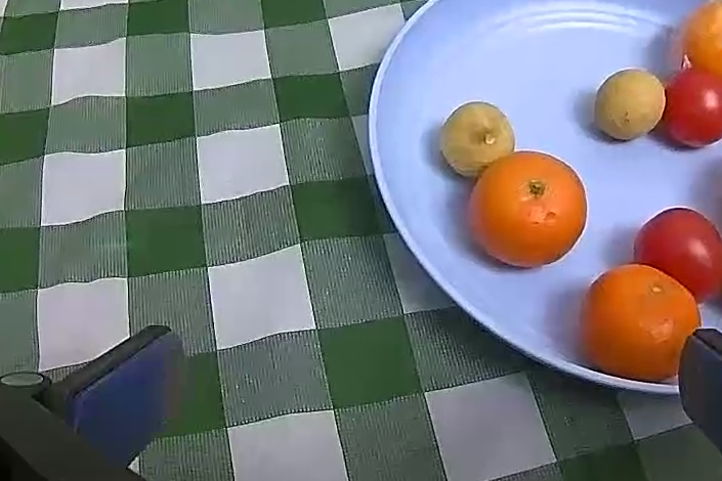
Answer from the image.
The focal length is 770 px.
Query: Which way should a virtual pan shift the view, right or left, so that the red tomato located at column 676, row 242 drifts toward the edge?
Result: Left
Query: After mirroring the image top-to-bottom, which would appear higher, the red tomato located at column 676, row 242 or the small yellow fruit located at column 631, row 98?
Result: The red tomato
